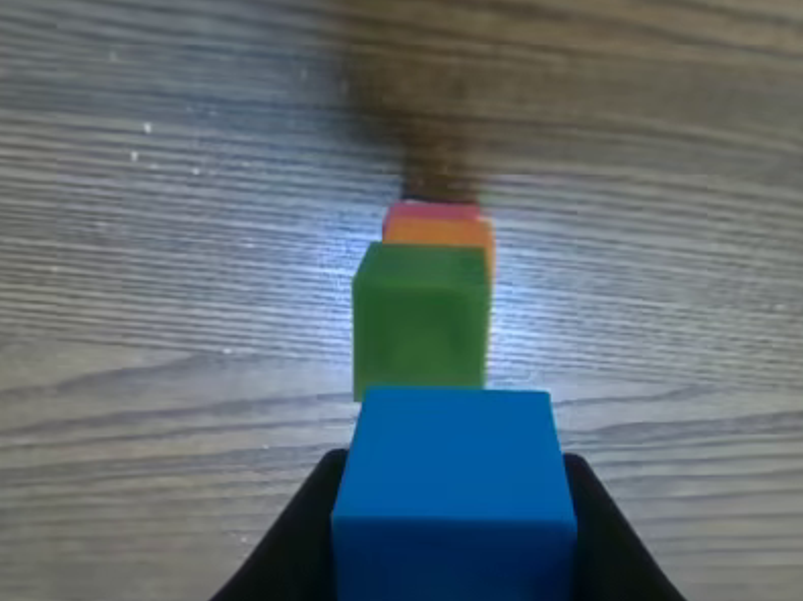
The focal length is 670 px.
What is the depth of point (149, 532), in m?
0.267
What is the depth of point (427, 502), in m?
0.075
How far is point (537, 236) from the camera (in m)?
0.227
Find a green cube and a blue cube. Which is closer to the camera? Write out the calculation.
Green cube: pixel (421, 287), depth ~ 12.6 cm
Blue cube: pixel (454, 530), depth ~ 7.3 cm
Compare the depths: 7.3 < 12.6
Answer: blue cube
